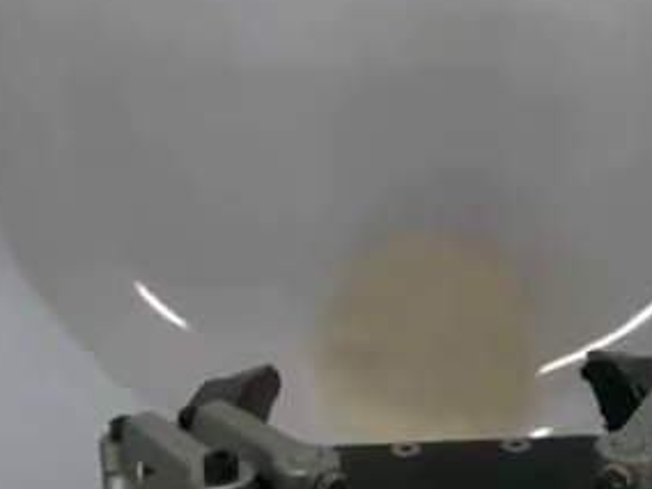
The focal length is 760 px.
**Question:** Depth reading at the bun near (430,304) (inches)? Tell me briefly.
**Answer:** 11.5 inches, roughly.

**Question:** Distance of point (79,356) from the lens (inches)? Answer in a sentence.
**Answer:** That's 11.6 inches.

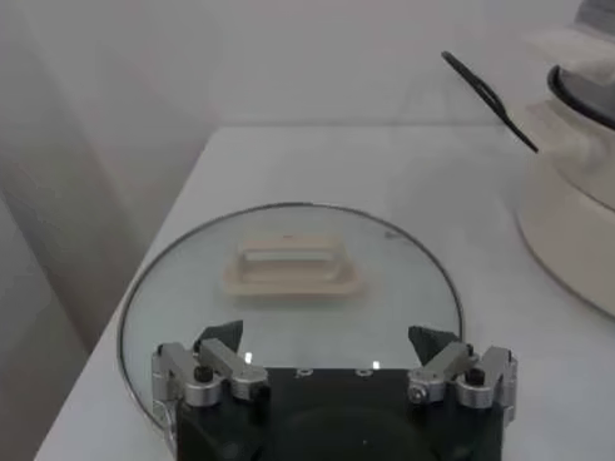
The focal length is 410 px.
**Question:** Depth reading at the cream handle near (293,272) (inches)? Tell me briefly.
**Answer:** 13.0 inches, roughly.

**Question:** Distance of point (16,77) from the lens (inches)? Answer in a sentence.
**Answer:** That's 23.0 inches.

